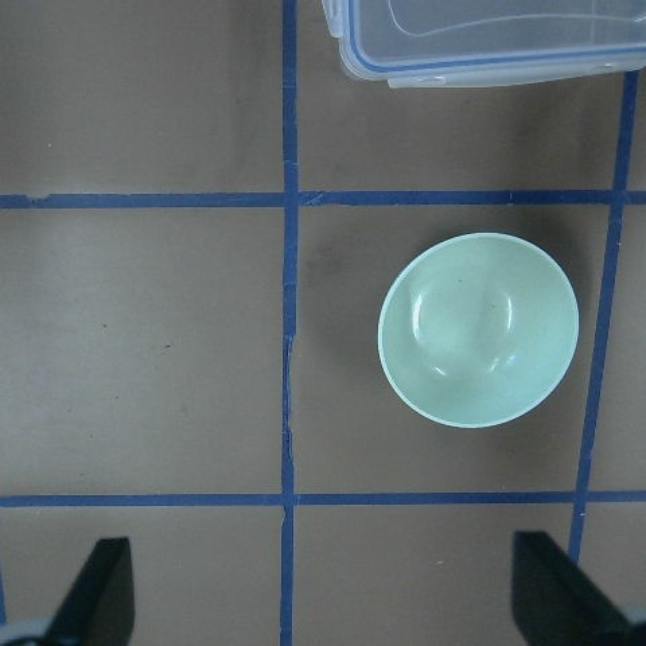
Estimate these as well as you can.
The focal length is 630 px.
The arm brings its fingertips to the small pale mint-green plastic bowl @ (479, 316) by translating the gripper 14.1 centimeters to the right, 2.8 centimeters up and 31.0 centimeters forward.
